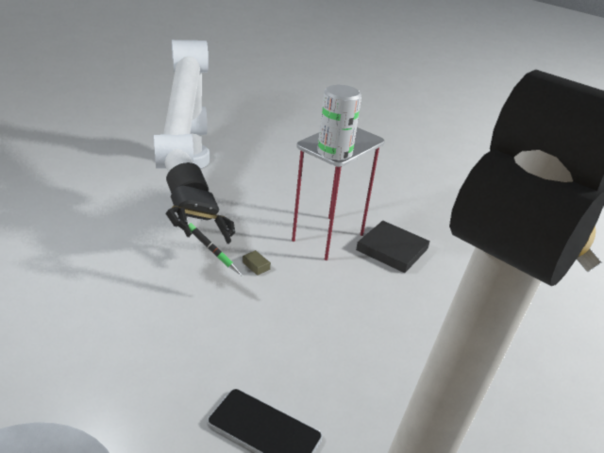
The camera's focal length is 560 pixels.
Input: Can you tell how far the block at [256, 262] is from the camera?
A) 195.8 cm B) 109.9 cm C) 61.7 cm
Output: B) 109.9 cm
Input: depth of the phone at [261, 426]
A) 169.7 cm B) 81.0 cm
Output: B) 81.0 cm
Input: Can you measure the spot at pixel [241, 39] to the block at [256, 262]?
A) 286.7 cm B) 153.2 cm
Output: B) 153.2 cm
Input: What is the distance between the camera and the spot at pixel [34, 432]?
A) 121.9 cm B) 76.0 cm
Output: B) 76.0 cm
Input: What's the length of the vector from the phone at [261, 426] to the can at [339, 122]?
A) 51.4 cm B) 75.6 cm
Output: A) 51.4 cm
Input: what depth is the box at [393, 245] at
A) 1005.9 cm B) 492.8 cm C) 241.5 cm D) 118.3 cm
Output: D) 118.3 cm
